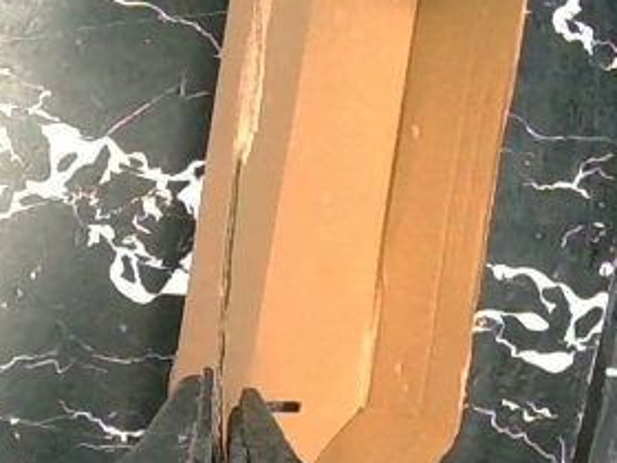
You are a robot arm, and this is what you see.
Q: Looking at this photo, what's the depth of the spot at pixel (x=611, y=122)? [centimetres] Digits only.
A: 39.2
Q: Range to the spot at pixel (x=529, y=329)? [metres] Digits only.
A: 0.378
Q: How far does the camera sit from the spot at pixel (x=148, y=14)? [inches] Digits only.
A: 12.8
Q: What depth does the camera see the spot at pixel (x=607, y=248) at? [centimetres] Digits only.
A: 39.1
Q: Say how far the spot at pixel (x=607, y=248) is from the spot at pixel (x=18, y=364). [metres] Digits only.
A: 0.254
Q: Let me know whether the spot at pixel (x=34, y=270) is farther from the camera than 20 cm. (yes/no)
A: Yes
